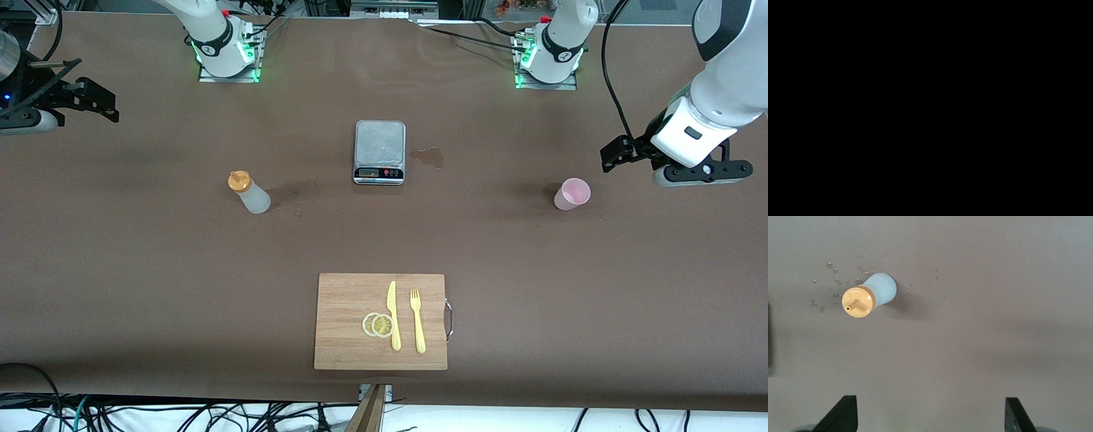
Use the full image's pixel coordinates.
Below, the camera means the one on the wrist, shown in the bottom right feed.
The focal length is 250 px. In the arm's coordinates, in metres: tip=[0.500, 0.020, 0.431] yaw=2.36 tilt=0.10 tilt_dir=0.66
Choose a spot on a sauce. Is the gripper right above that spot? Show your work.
Sauce: at (870, 295)
Going straight down, the gripper lands at: (945, 296)
Error right in the picture ≈ -0.124 m
Error up in the picture ≈ 0.027 m
Picture right, in the arm's axes = (cos(yaw), sin(yaw)) = (cos(2.36), sin(2.36)) = (-0.710, 0.704)
Picture up, in the arm's axes = (-sin(yaw), cos(yaw)) = (-0.704, -0.710)
Move = error right * picture right + error up * picture up = -0.124 * (-0.710, 0.704) + 0.027 * (-0.704, -0.710) = (0.069, -0.106) m
Goal = tip + move = (0.500, 0.020) + (0.069, -0.106) = (0.569, -0.086) m
Length of the move = sqrt(0.069^2 + (-0.106)^2) = 0.126 m
Lined up (within 0.02 m)? 0.126 >= 0.02, so no
